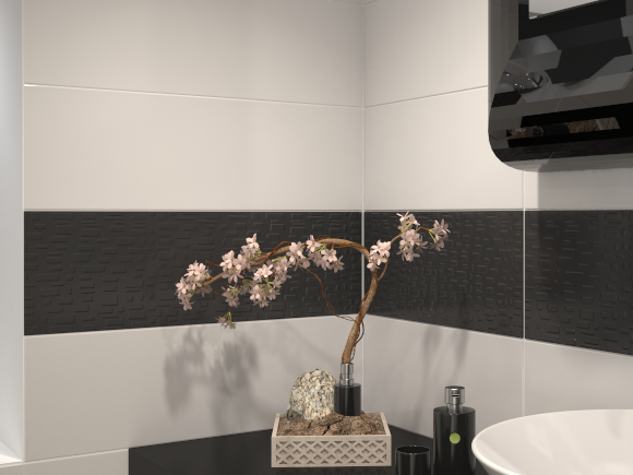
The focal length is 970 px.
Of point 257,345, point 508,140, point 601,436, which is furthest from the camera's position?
point 257,345

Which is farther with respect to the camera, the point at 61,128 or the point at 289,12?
the point at 289,12

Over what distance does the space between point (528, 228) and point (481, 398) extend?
42 centimetres

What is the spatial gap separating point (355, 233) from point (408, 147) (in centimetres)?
30

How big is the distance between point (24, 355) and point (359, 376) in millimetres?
889

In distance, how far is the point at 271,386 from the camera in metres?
2.50

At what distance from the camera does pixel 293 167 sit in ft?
8.25

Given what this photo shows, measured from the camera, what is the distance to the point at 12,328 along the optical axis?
227 centimetres

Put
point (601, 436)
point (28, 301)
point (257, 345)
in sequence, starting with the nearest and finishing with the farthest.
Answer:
1. point (601, 436)
2. point (28, 301)
3. point (257, 345)

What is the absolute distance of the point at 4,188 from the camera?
2.33 m

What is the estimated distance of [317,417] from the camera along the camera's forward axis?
7.28 ft

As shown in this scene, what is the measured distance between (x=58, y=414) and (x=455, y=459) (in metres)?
0.95

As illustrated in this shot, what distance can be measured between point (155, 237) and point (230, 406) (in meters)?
0.47

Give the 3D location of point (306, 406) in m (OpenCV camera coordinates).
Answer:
(-0.02, 0.39, 2.24)

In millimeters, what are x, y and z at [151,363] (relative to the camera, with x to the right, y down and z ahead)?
(-393, 299, 2335)

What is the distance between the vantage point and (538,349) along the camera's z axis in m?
2.04

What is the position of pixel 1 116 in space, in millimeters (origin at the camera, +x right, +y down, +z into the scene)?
(-753, -291, 2355)

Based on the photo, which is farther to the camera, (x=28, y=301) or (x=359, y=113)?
(x=359, y=113)

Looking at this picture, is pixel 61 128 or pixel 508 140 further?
pixel 61 128

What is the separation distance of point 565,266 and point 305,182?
0.81m

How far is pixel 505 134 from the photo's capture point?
1830 mm

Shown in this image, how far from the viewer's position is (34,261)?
7.20 ft

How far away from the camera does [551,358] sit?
200cm
